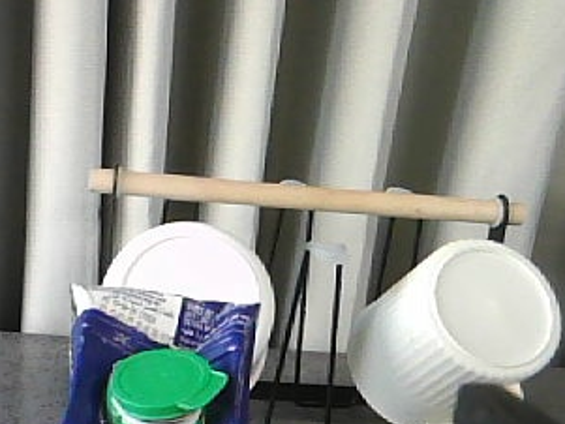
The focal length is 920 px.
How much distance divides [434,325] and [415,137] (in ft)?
0.88

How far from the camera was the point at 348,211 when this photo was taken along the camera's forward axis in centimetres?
52.1

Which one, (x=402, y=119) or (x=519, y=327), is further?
(x=402, y=119)

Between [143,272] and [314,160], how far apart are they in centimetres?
26.4

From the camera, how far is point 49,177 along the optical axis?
634 millimetres

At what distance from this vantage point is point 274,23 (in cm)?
62.1

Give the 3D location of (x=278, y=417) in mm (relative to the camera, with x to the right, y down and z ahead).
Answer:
(-3, 136, 609)

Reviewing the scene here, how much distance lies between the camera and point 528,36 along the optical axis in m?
0.64

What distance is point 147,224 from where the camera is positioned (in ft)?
2.10

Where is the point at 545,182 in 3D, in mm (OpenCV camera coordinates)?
(189, -21, 686)

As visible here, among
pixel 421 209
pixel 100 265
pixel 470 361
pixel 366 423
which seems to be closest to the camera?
pixel 470 361

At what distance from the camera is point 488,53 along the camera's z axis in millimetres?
657

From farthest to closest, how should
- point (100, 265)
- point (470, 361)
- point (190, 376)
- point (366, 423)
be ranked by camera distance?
point (100, 265)
point (366, 423)
point (470, 361)
point (190, 376)

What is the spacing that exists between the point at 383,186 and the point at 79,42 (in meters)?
0.24

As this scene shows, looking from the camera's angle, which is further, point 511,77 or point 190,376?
point 511,77

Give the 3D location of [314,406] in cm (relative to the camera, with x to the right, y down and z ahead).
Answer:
(2.1, 13.2, 62.5)

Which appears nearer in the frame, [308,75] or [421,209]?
[421,209]

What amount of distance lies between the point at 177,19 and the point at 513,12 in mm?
226

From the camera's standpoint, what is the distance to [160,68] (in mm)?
615

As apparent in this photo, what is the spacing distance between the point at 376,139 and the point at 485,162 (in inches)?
3.15

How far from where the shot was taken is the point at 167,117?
645 millimetres

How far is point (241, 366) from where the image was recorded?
281mm

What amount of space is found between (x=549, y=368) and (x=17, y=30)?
0.48 metres
